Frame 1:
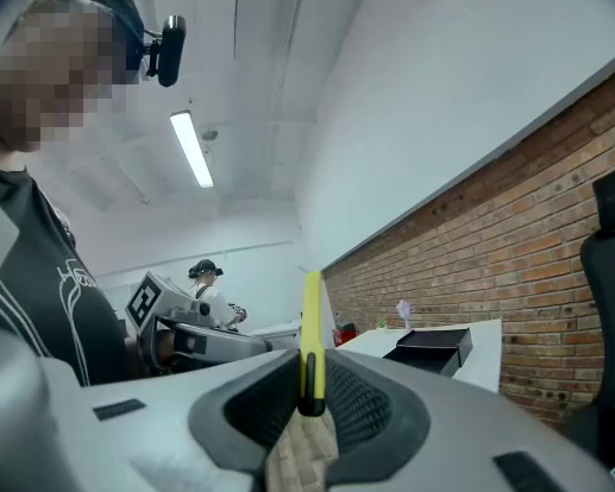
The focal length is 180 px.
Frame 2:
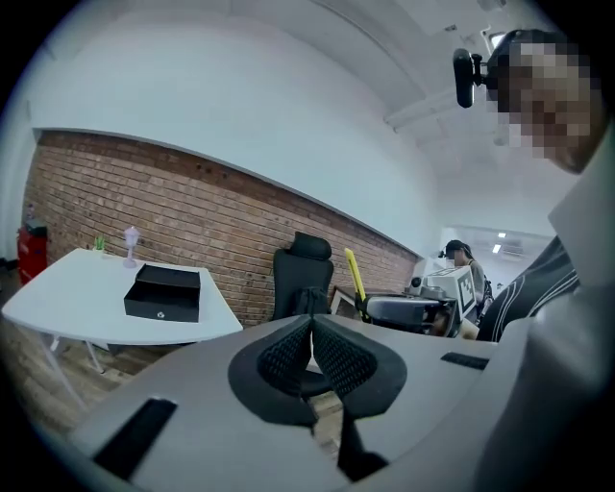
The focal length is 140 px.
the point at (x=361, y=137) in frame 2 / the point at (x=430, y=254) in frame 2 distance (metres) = 2.412
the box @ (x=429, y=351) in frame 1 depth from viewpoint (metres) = 0.452
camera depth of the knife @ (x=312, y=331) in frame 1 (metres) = 0.115
